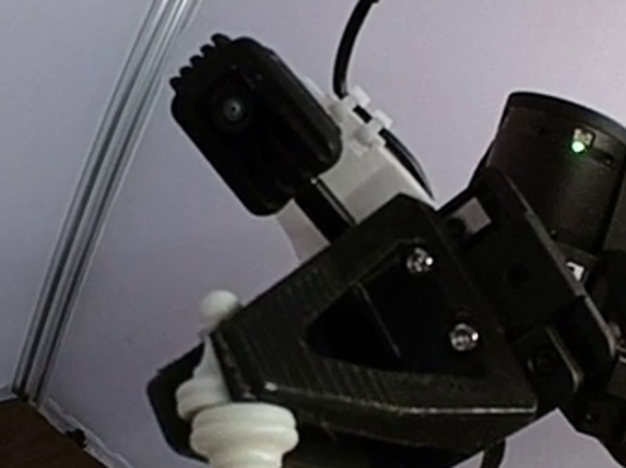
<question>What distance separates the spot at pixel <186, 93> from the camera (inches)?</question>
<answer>About 7.4 in.</answer>
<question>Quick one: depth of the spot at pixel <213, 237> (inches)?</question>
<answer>25.0 in, roughly.</answer>
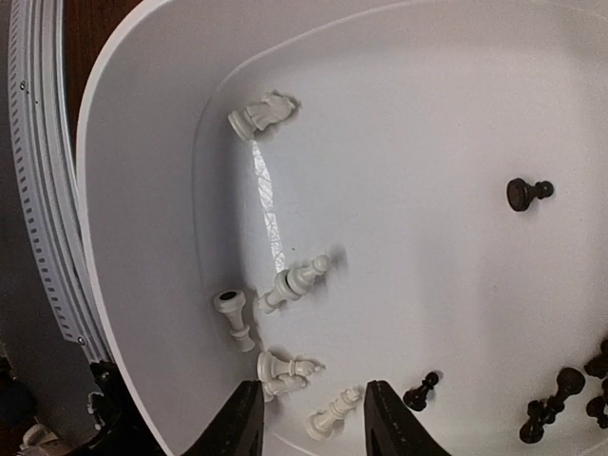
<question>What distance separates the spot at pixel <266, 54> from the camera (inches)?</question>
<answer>About 5.3 in.</answer>
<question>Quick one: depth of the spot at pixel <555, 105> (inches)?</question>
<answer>4.7 in, roughly.</answer>
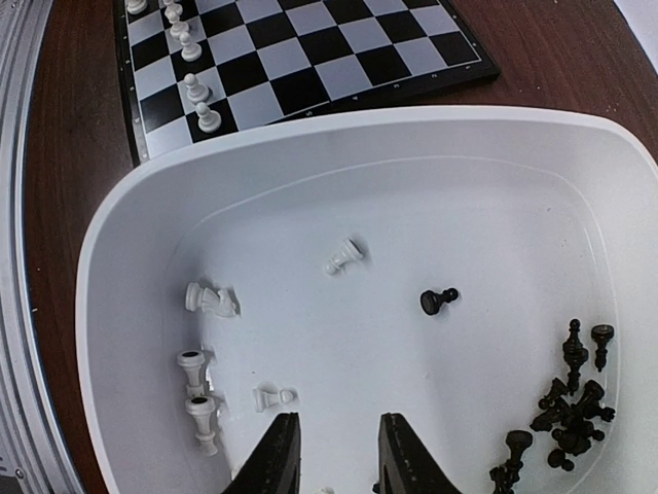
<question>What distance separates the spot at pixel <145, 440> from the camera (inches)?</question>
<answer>About 6.0 in.</answer>
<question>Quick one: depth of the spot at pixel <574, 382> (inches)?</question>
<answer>7.9 in, roughly.</answer>
